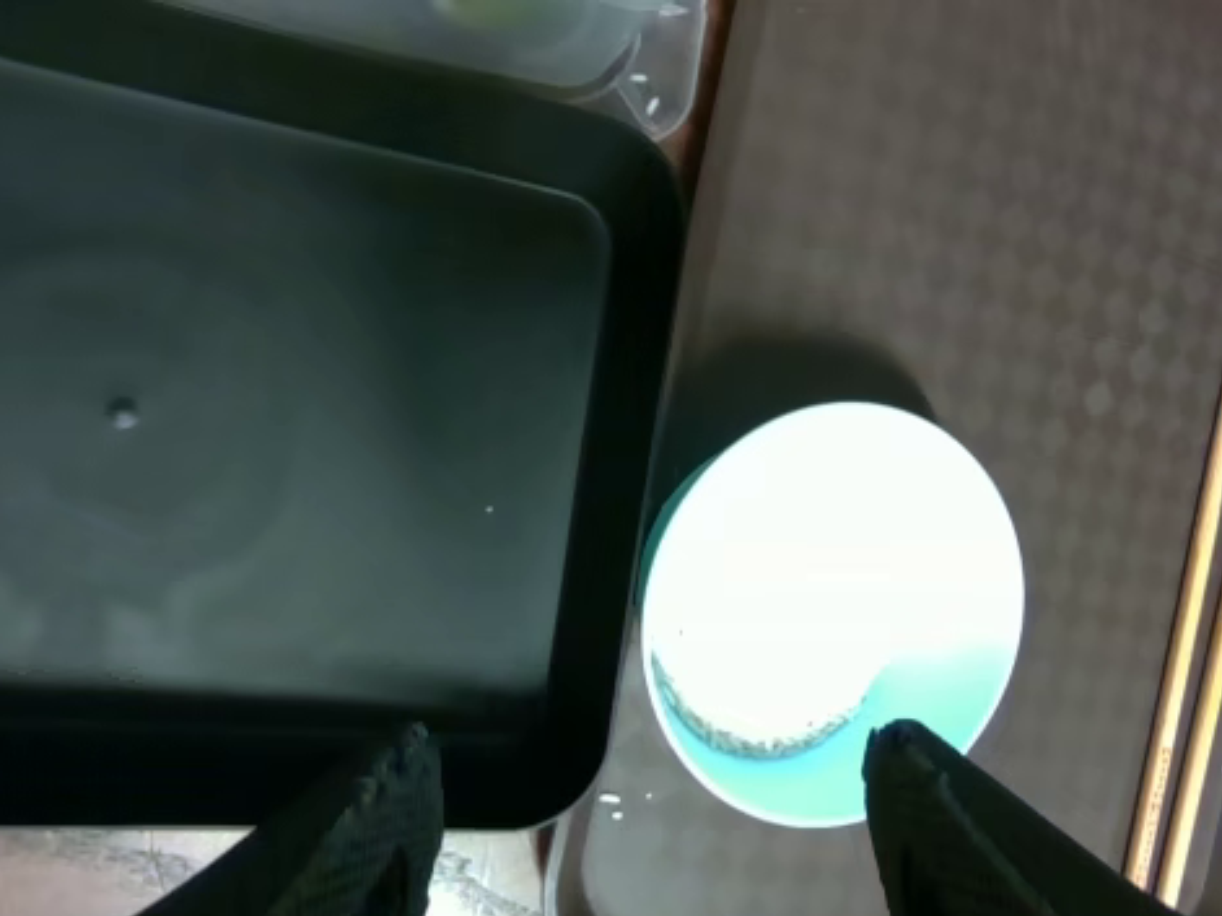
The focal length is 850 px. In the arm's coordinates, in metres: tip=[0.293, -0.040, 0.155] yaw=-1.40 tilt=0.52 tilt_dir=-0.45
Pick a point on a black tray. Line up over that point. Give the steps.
Black tray: at (263, 245)
Where the gripper would land: (469, 558)
Gap right in the image ≈ -0.056 m
Gap up in the image ≈ 0.087 m
Image right, in the arm's axes = (cos(yaw), sin(yaw)) = (cos(-1.40), sin(-1.40)) = (0.170, -0.985)
Image up, in the arm's axes = (-sin(yaw), cos(yaw)) = (0.985, 0.170)
Move = gap right × image right + gap up × image up = -0.056 × (0.170, -0.985) + 0.087 × (0.985, 0.170) = (0.076, 0.070) m
Target = tip + move = (0.293, -0.040) + (0.076, 0.070) = (0.369, 0.030) m
Length of the move = √(0.076² + 0.070²) = 0.103 m
Lined up before moving (within 0.02 m)? 0.103 ≥ 0.02, so no
